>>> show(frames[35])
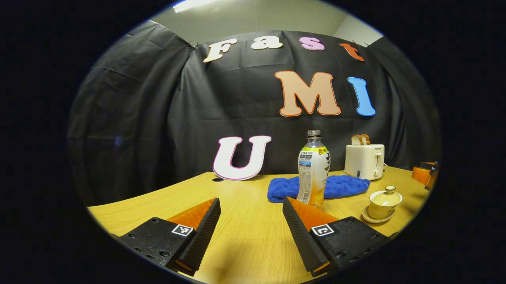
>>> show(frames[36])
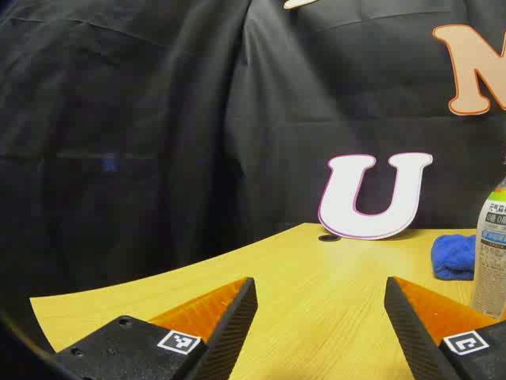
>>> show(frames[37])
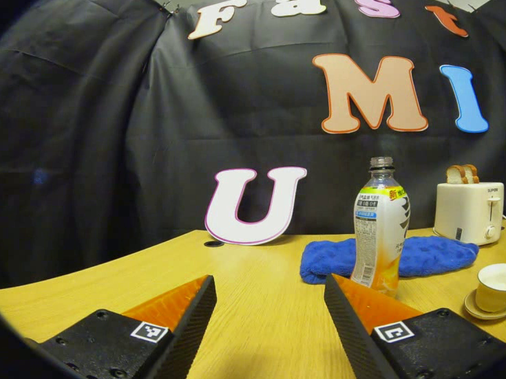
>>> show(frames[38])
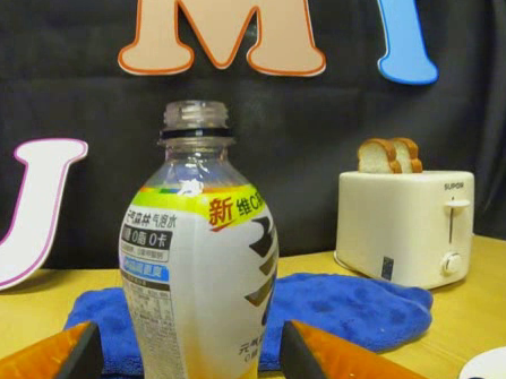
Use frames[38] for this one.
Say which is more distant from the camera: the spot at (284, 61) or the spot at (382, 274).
The spot at (284, 61)
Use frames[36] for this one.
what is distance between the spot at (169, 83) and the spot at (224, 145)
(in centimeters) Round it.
33 centimetres
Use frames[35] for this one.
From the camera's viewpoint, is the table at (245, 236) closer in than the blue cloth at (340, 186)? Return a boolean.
True
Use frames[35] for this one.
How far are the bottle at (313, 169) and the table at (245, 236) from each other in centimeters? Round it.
20 centimetres
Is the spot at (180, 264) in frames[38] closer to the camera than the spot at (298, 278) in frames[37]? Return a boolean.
True
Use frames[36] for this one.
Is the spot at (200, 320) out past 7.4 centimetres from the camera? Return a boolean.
True
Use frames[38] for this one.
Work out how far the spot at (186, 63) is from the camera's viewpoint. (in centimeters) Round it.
59 centimetres
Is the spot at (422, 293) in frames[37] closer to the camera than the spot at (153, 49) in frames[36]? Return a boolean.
True
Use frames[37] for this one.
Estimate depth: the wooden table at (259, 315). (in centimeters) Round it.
25 centimetres
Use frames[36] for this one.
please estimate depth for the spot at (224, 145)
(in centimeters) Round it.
95 centimetres
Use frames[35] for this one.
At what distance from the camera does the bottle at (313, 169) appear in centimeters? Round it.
22 centimetres
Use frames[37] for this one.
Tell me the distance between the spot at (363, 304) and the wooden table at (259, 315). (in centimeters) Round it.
21 centimetres
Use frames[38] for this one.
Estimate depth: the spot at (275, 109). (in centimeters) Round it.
67 centimetres
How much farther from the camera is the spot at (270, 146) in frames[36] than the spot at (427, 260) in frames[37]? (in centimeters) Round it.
64 centimetres
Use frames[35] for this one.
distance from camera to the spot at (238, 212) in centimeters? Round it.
28 centimetres
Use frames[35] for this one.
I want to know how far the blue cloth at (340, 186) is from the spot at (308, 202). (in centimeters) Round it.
20 centimetres
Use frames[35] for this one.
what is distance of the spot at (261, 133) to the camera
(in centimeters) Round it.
78 centimetres
